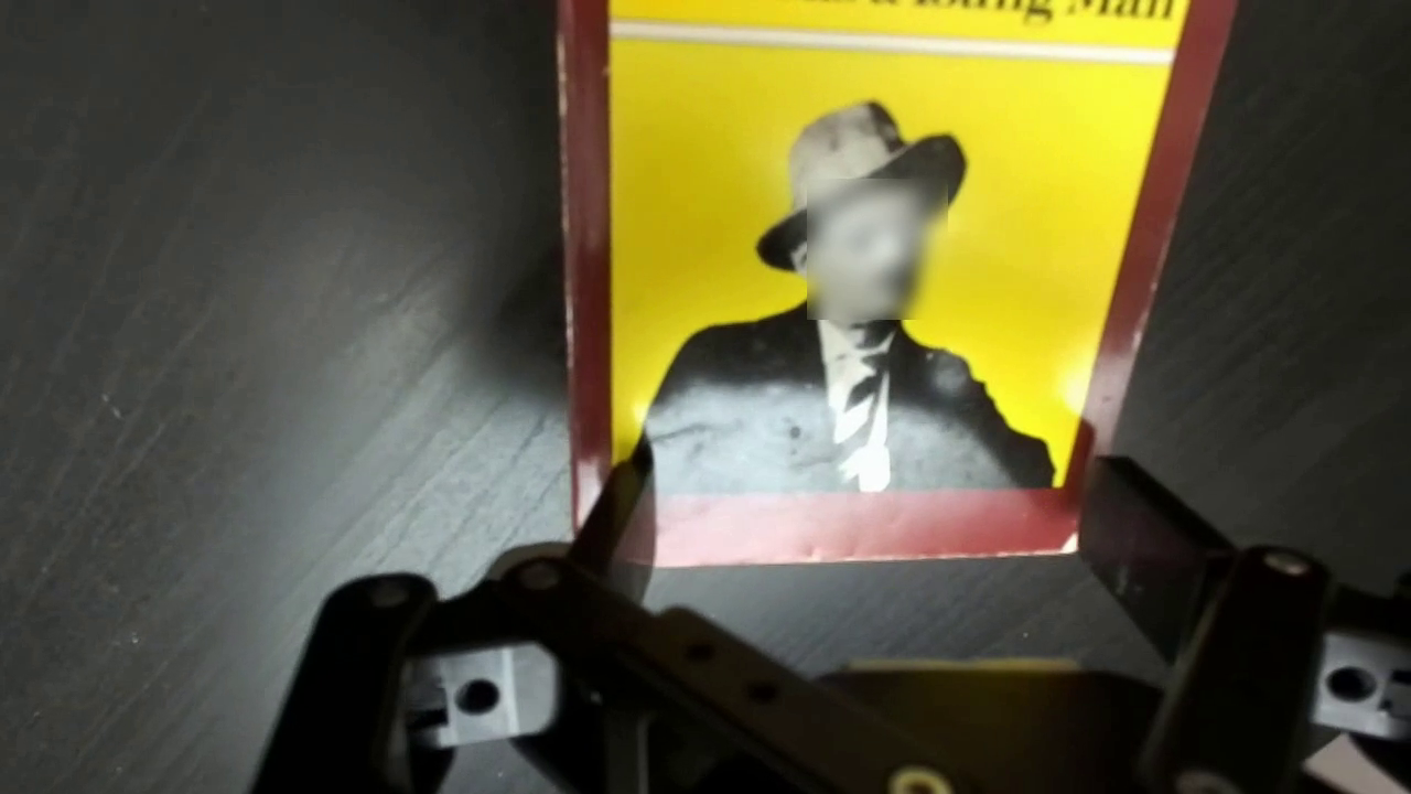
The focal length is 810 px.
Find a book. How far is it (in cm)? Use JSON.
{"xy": [874, 174], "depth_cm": 13.2}
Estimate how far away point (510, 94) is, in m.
0.133
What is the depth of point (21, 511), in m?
0.154
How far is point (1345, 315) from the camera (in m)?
0.176
